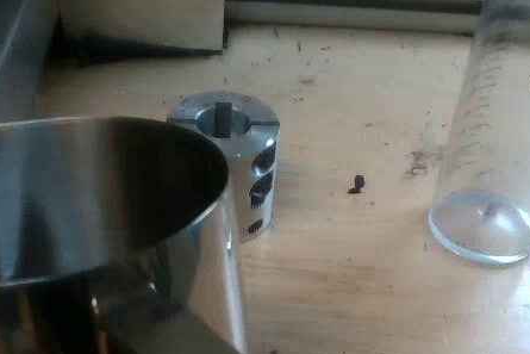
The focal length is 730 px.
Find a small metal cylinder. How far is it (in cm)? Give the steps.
Pixel: (237, 122)
Opposite edges: (206, 91), (272, 200)
Size in pixels = √((272 − 206)² + (200 − 91)²) = 127 px
Real size ≈ 4.7 cm
Depth = focal length × real size ÷ size in pixels = 730 × 4.7 ÷ 127 = 27.0 cm
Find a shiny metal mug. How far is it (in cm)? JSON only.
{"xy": [33, 262], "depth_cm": 17.5}
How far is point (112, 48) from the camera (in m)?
0.366
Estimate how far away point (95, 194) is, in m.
0.174
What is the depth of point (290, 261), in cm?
27.0
